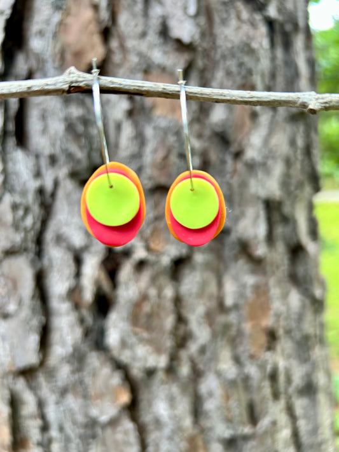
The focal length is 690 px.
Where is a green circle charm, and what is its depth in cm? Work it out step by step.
Pixel: (112, 199)
Opposite edges: (88, 189), (137, 210)
Apparent size = sqrt((137 - 88)^2 + (210 - 189)^2) = 53 px
Actual size: about 1.6 cm
Depth = focal length * actual size / apparent size = 690 * 1.6 / 53 = 20.8 cm
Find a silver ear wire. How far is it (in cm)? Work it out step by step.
Pixel: (100, 117)
Opposite edges: (92, 59), (110, 187)
Apparent size = sqrt((110 - 92)^2 + (187 - 59)^2) = 129 px
Actual size: about 3.6 cm
Depth = focal length * actual size / apparent size = 690 * 3.6 / 129 = 19.3 cm
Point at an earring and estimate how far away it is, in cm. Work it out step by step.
Pixel: (111, 192)
Opposite edges: (93, 58), (119, 245)
Apparent size = sqrt((119 - 93)^2 + (245 - 58)^2) = 189 px
Actual size: about 5.6 cm
Depth = focal length * actual size / apparent size = 690 * 5.6 / 189 = 20.4 cm
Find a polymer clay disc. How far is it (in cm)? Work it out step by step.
Pixel: (114, 231)
Opposite edges: (112, 246), (116, 162)
Apparent size = sqrt((116 - 112)^2 + (246 - 162)^2) = 84 px
Actual size: about 2.5 cm
Depth = focal length * actual size / apparent size = 690 * 2.5 / 84 = 20.5 cm
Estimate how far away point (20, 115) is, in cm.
27.5
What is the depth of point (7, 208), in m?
0.272
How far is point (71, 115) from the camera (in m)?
0.274
